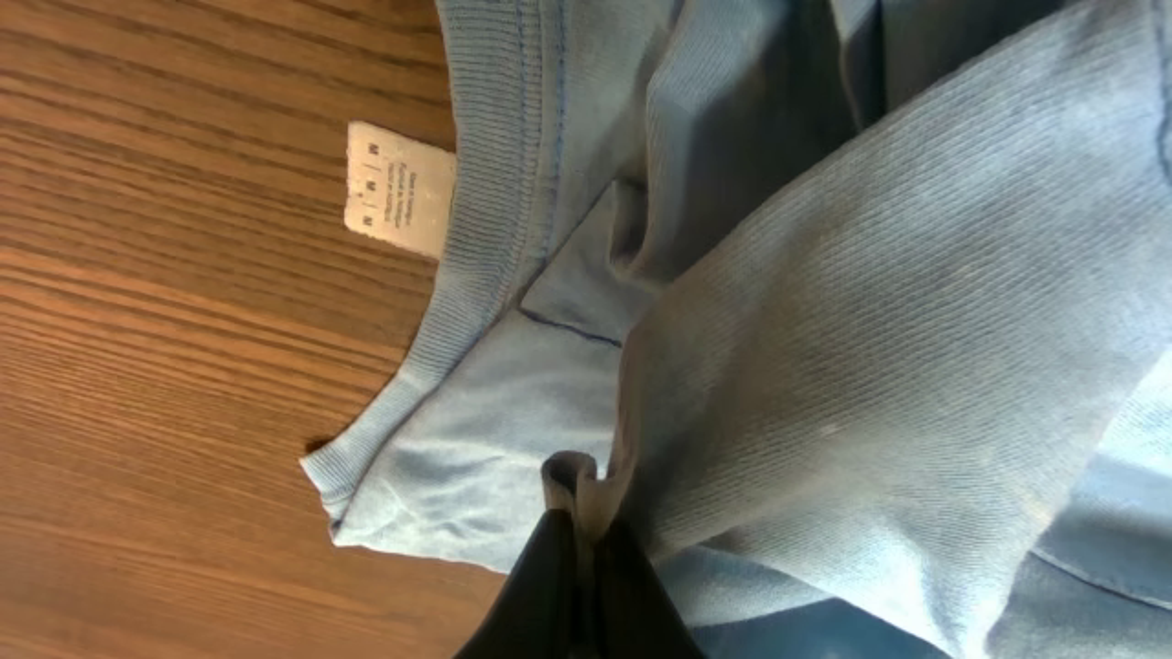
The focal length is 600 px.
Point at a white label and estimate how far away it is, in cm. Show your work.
Position in the image: (400, 172)
Edge pixels: (349, 173), (450, 207)
Span in pixels = sqrt((450 - 349)^2 + (207 - 173)^2) = 107 px
Actual span ≈ 2.3 cm
Depth = focal length * actual span / span in pixels = 600 * 2.3 / 107 = 12.9 cm
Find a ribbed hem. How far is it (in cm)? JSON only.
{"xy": [499, 235], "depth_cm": 13.0}
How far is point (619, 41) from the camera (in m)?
0.099
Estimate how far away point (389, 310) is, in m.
0.151
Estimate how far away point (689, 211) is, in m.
0.106
